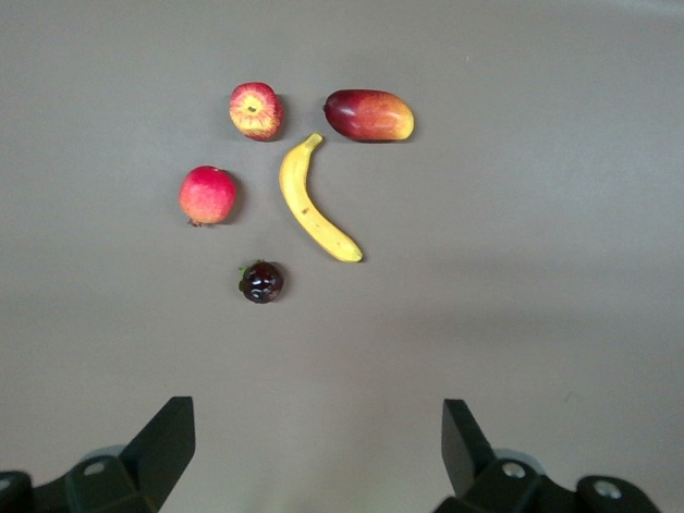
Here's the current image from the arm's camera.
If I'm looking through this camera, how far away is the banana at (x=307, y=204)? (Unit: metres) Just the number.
0.592

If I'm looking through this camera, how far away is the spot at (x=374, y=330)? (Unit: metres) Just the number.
0.649

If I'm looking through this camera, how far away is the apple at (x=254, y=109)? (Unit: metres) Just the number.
0.551

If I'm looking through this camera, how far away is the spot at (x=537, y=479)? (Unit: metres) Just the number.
0.100

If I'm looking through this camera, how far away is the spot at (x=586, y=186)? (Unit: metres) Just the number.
0.604

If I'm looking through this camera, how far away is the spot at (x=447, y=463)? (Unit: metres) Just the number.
0.142

